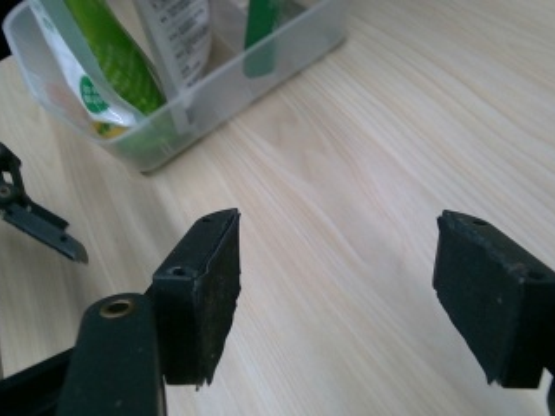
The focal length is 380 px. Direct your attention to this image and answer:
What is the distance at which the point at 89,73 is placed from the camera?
0.25 meters

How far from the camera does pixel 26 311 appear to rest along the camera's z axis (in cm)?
27.5

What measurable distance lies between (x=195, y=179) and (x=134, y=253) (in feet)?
0.23

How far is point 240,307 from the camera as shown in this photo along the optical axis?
231 mm

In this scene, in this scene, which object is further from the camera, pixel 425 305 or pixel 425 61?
pixel 425 61

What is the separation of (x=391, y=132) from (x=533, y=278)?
20.8 centimetres

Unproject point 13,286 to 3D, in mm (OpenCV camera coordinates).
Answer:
(-195, 58, 290)

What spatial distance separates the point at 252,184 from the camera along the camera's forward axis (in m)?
0.27

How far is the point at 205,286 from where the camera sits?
73mm

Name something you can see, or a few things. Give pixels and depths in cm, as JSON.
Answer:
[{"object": "bin", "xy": [221, 85], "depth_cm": 27.6}]

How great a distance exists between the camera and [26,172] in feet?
1.16

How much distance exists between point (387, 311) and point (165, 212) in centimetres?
17.3

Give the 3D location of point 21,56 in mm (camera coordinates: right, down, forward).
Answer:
(-178, -106, 273)

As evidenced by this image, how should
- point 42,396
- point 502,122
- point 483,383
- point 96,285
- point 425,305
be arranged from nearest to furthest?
point 42,396 < point 483,383 < point 425,305 < point 502,122 < point 96,285

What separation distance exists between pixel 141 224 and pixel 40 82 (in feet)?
0.39

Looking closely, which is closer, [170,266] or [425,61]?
[170,266]

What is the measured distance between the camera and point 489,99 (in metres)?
0.25

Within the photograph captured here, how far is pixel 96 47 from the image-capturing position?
24.4 cm
